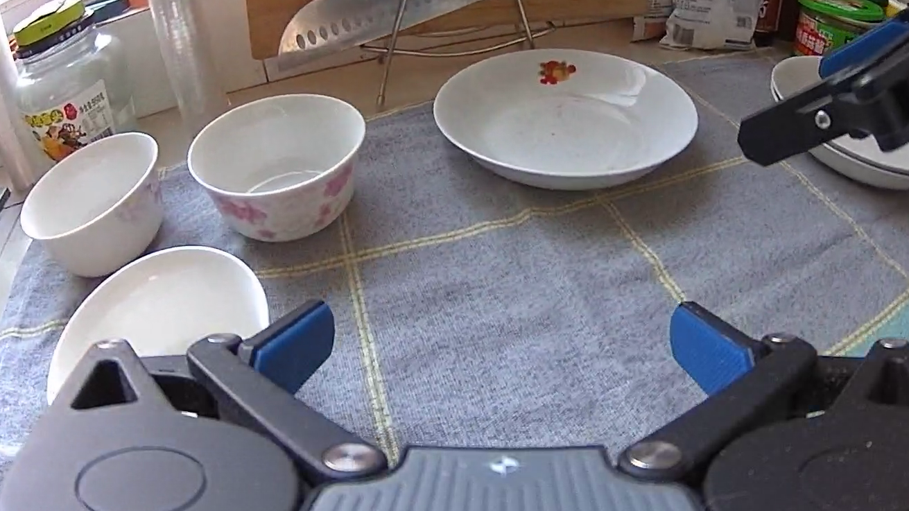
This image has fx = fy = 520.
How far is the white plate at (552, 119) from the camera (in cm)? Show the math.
Physical size ~ 17.7 cm
Opposite edges: (434, 114), (697, 125)
Apparent size = sqrt((697 - 434)**2 + (125 - 114)**2) = 263 px
Depth = focal length * physical size / apparent size = 520 * 17.7 / 263 = 35.0 cm
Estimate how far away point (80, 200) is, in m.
0.259
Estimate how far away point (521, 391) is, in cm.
20.7
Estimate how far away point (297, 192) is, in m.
0.243
